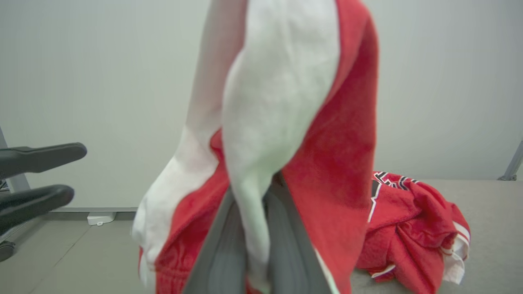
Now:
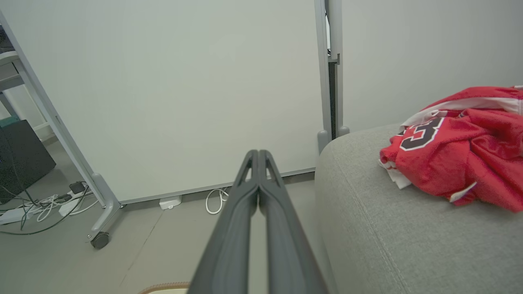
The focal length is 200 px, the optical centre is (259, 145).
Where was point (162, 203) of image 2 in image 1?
[90, 217]
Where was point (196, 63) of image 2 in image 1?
[164, 78]
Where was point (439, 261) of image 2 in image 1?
out of view
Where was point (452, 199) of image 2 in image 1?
[373, 276]
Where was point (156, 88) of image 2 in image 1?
[113, 93]
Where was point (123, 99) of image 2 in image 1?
[71, 96]
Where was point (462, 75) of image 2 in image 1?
[403, 143]
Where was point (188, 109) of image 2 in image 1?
[144, 122]
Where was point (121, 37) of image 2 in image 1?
[87, 33]
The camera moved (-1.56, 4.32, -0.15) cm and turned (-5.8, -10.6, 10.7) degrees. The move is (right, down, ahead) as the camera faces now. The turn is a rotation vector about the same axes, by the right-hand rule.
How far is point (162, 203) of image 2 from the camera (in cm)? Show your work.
Match in image 1: (90, 217)
Lens distortion: too large to triangulate
Estimated depth ≈ 90.9 cm
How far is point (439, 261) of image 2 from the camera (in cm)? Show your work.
Match in image 1: out of view, so can't triangulate
Estimated depth ≈ 19.4 cm
